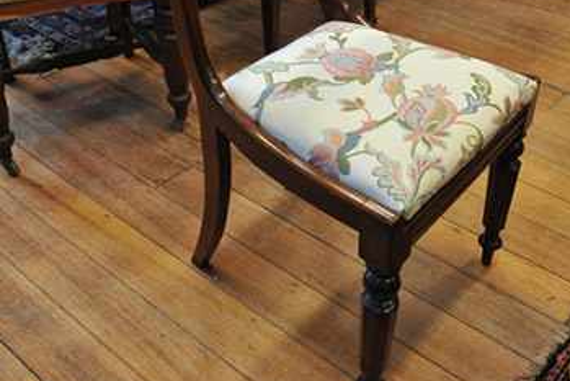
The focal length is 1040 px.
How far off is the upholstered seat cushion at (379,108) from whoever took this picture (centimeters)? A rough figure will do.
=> around 168 cm
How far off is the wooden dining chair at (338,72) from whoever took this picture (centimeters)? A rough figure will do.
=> around 177 cm
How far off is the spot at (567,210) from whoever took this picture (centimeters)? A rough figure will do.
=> around 222 cm
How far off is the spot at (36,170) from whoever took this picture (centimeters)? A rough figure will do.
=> around 229 cm
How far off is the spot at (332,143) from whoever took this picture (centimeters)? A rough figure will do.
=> around 163 cm
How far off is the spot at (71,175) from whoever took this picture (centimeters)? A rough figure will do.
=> around 228 cm
